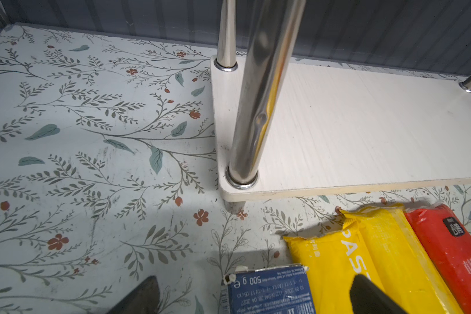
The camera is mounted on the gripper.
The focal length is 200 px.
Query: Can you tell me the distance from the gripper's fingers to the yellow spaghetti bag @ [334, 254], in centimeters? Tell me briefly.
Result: About 13.0 centimetres straight-line.
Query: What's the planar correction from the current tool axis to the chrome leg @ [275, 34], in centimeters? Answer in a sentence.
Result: The offset is 0.8 centimetres to the right and 9.9 centimetres up.
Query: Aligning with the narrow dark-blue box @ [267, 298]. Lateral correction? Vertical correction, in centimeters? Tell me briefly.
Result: 1.0 centimetres to the right and 6.8 centimetres down, roughly.
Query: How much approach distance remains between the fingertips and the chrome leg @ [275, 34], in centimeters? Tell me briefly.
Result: 3.1 centimetres from the fingertips.
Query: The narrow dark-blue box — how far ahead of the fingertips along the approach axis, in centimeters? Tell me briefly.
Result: About 3.7 centimetres along the axis.
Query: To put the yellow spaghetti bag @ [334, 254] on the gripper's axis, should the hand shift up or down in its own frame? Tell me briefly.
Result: You'd move down.
